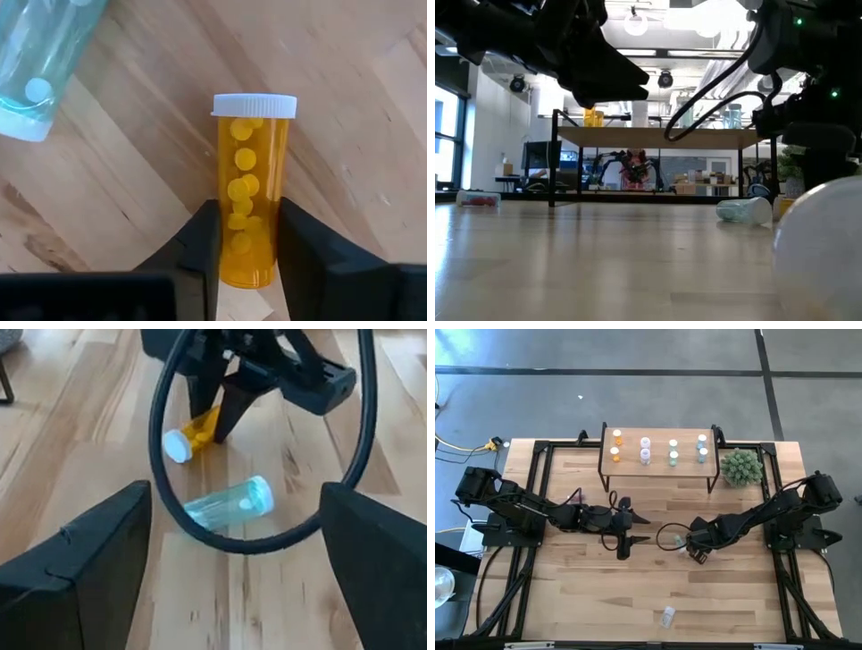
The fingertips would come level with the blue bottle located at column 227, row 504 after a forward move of 0.146m.
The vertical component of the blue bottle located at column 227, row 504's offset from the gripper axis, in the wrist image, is 0.086m down.
